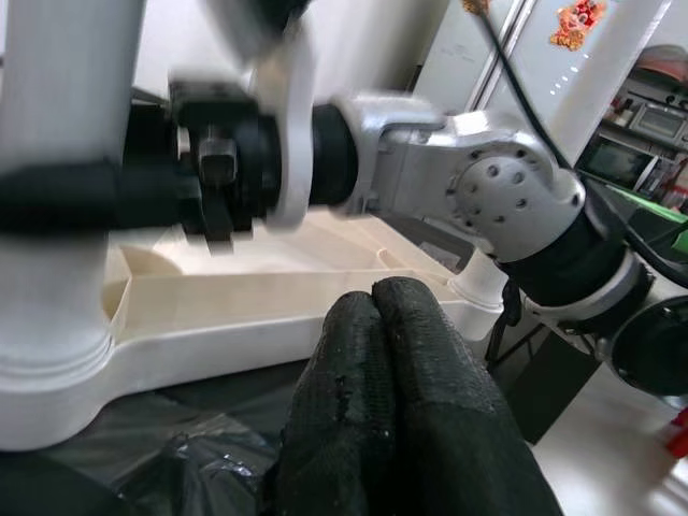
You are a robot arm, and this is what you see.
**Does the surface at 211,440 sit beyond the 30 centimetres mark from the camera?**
no

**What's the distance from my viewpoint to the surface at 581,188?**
21.0 centimetres

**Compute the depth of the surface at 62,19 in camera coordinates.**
13.1 centimetres

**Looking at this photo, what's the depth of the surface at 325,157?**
17.6 centimetres

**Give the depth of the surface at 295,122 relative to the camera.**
15.8 centimetres

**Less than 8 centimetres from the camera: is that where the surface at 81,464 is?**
no

